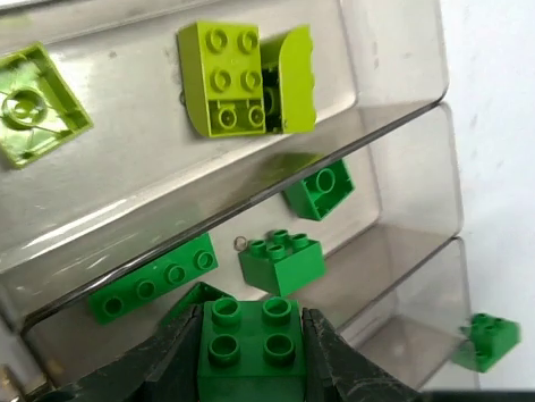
1. After applying np.flipud to the image, which would appear higher, the yellow-green lego located at (219, 52) or the small green studded plastic brick located at (252, 362)?
the small green studded plastic brick
2. Does `assert z(the small green studded plastic brick located at (252, 362)) <= z(the yellow-green lego located at (219, 52))` pass, with z the distance along the camera's optical axis?
yes
3. In a y-up frame laid over the photo, is the y component of the offset vector from the yellow-green lego located at (219, 52) toward the small green studded plastic brick located at (252, 362) positive or negative?
negative
4. Suppose the yellow-green lego located at (219, 52) and the small green studded plastic brick located at (252, 362) traded spots. Would the yellow-green lego located at (219, 52) then be nearer the camera than the small green studded plastic brick located at (252, 362)?
yes
